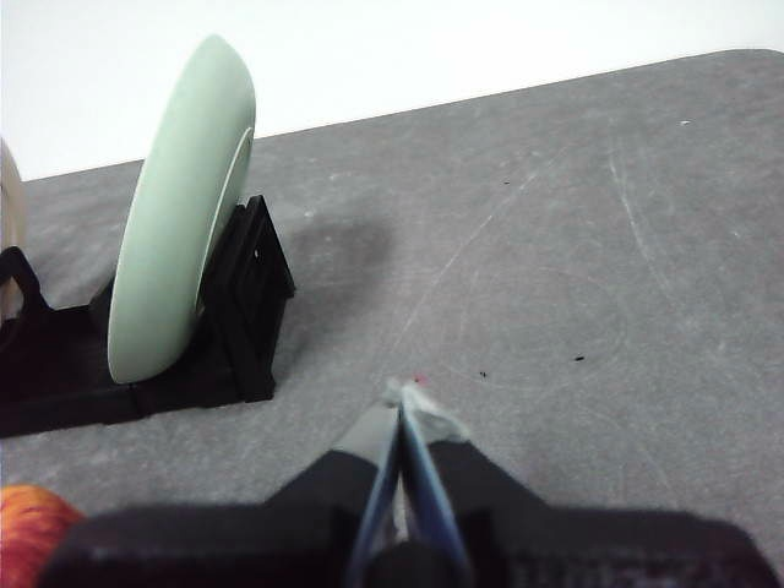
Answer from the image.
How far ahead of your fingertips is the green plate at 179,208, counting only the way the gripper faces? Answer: About 0.115 m
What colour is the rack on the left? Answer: The rack is black.
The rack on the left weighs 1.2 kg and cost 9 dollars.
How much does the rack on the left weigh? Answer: The rack weighs 1.2 kg.
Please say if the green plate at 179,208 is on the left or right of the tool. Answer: Left
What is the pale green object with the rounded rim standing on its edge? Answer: a plate
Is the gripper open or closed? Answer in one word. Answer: Closed
